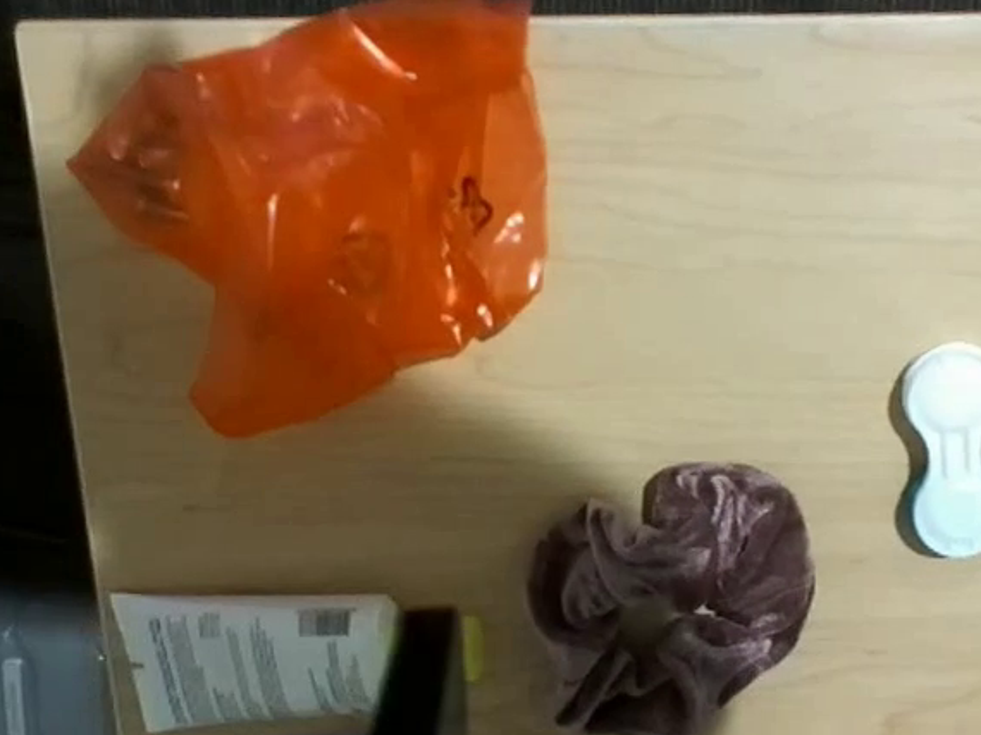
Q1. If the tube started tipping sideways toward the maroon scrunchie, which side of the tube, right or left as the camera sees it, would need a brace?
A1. right

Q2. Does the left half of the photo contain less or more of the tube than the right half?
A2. more

